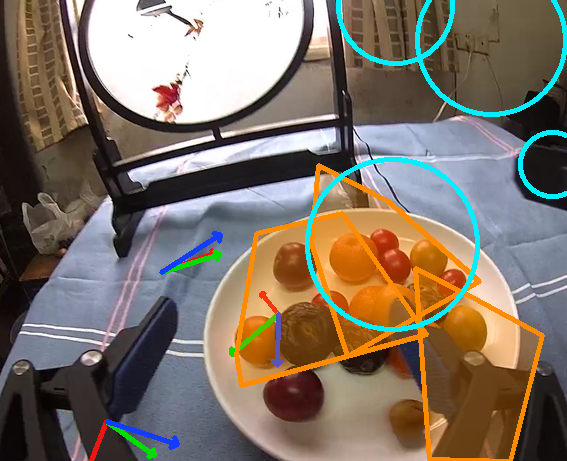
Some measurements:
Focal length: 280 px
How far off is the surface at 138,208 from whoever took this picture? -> roughly 39.3 cm
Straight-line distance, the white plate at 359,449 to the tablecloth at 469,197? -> roughly 35.5 cm
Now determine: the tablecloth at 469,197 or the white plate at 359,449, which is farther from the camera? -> the tablecloth
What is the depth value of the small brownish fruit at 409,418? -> roughly 13.4 cm
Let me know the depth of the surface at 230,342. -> roughly 21.0 cm
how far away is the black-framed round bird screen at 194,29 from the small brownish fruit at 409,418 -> roughly 42.2 cm
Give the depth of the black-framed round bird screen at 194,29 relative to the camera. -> roughly 26.1 cm
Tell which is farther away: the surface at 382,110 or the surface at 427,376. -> the surface at 382,110
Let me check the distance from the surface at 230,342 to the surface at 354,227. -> roughly 17.4 cm
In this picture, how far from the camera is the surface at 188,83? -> roughly 30.1 cm
